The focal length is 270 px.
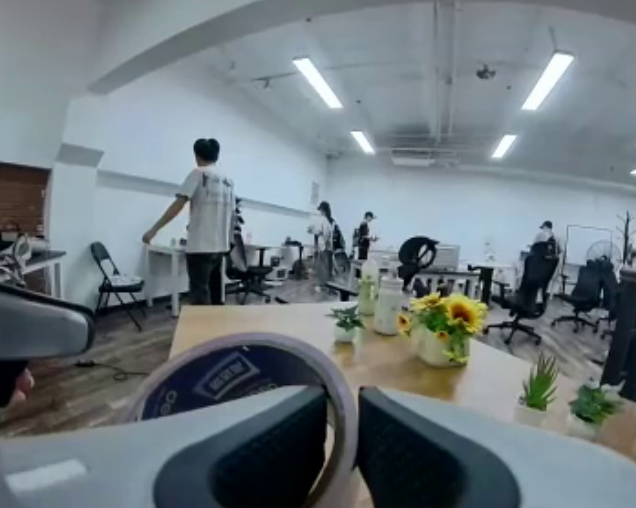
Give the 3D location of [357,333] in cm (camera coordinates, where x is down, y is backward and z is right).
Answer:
(23.0, -77.5, 11.1)

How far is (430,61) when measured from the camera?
301.1 centimetres

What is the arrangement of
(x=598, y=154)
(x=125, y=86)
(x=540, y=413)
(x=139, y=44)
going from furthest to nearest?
(x=598, y=154) → (x=125, y=86) → (x=139, y=44) → (x=540, y=413)

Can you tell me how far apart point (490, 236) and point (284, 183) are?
4.290m

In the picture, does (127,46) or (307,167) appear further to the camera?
(307,167)

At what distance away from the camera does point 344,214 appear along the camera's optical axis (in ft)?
20.724

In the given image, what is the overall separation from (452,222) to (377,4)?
4993 mm

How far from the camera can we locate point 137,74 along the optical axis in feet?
5.897

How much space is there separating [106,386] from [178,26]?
2.287m

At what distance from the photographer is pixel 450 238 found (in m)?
5.343

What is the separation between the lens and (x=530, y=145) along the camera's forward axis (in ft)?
14.672

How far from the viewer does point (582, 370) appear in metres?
1.759

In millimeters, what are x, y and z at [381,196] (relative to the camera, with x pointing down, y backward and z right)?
(-1284, -5959, 1384)

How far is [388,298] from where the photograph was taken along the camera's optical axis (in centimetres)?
76.3

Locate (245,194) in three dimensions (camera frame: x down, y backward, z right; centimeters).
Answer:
(-95.3, -440.1, -117.0)

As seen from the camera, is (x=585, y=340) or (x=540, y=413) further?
(x=585, y=340)

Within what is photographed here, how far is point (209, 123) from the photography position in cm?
350.0

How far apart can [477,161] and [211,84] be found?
16.751 feet

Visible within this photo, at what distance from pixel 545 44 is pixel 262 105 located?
13.886 ft

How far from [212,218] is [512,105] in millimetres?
4975

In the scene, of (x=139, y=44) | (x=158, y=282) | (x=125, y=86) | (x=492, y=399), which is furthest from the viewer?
(x=158, y=282)

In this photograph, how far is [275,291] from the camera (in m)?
4.488

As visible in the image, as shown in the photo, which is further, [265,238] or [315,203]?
[315,203]
